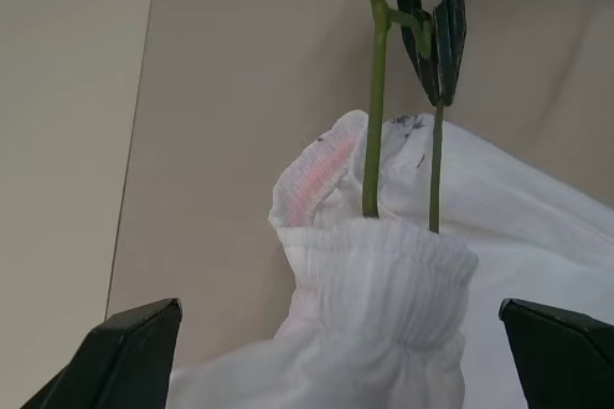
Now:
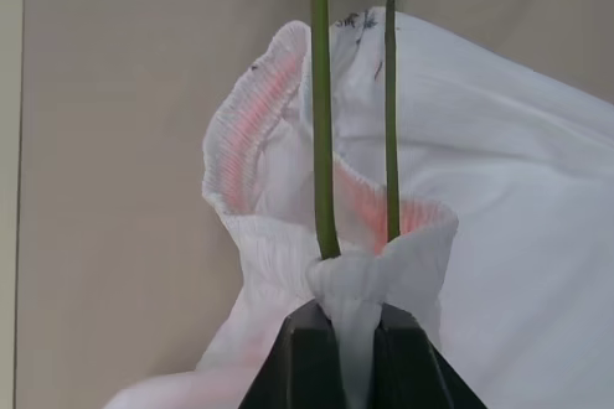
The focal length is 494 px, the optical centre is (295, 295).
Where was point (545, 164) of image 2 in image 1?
[553, 250]
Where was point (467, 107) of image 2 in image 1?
[492, 198]
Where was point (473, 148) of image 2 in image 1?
[494, 232]
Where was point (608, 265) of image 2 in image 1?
hidden
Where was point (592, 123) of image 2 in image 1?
[595, 221]
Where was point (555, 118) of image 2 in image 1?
[564, 214]
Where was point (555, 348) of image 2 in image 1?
hidden
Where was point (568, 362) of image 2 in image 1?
out of view
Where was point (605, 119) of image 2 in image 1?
[606, 219]
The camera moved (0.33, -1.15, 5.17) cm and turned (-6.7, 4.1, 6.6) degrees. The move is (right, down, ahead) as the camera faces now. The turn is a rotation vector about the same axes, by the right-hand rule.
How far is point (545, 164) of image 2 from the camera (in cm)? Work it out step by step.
Same point in image 1: (553, 250)
Lens distortion: small
Without the rotation = (553, 250) rotated by (6.7, -4.1, -6.6) degrees = (504, 166)
Disparity in x = 504 - 545 = -41 px
Pixels from centre = 504 - 295 = 209 px
Depth = (focal length * move right - pixels from centre * move ahead) / disparity = (494 * 0.33 - 209 * 5.17) / (-41) = (163.02 - 1080.53) / (-41) = -917.51 / (-41) = 22.4 cm
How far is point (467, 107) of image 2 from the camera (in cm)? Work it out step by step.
Same point in image 1: (492, 198)
Lens distortion: small
Without the rotation = (492, 198) rotated by (6.7, -4.1, -6.6) degrees = (442, 119)
Disparity in x = 442 - 467 = -25 px
Pixels from centre = 442 - 295 = 147 px
Depth = (focal length * move right - pixels from centre * move ahead) / disparity = (494 * 0.33 - 147 * 5.17) / (-25) = (163.02 - 759.99) / (-25) = -596.97 / (-25) = 23.9 cm
